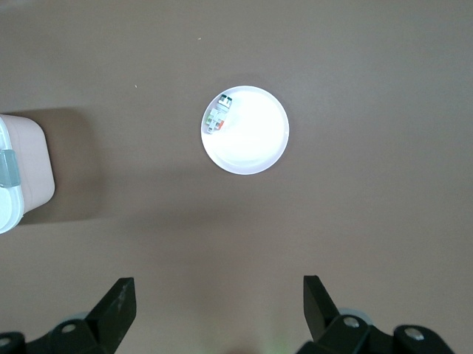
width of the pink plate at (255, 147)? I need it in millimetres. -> ~185 mm.
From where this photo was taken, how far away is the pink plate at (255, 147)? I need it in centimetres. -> ~61.9 cm.
